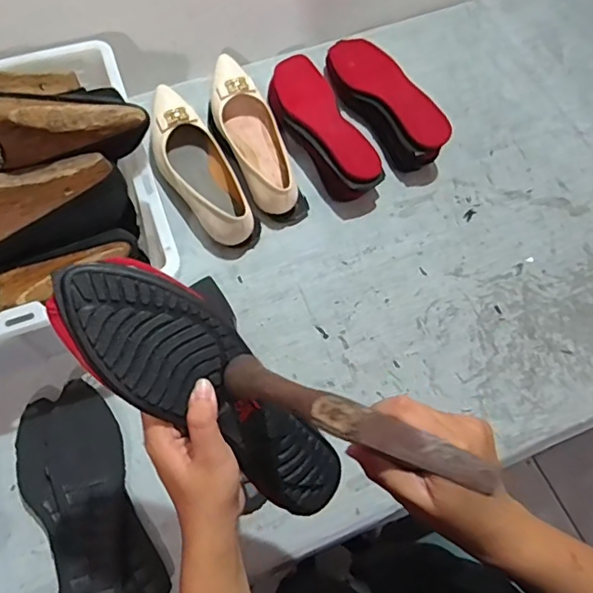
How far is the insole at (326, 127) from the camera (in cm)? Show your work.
Opposite edges: (278, 63), (366, 193)
Real size across the view ~ 22.1 cm
Size in pixels = sqrt((366 - 278)**2 + (193 - 63)**2) = 157 px
Focal length ~ 530 px
Distance = focal length * real size / size in pixels = 530 * 22.1 / 157 = 74.6 cm
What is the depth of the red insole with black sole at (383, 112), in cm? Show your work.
Opposite edges: (338, 41), (433, 162)
Real size across the view ~ 22.5 cm
Size in pixels = sqrt((433 - 338)**2 + (162 - 41)**2) = 154 px
Distance = focal length * real size / size in pixels = 530 * 22.5 / 154 = 77.4 cm
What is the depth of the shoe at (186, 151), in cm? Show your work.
Opposite edges: (154, 94), (252, 237)
Real size across the view ~ 23.3 cm
Size in pixels = sqrt((252 - 154)**2 + (237 - 94)**2) = 173 px
Distance = focal length * real size / size in pixels = 530 * 23.3 / 173 = 71.4 cm
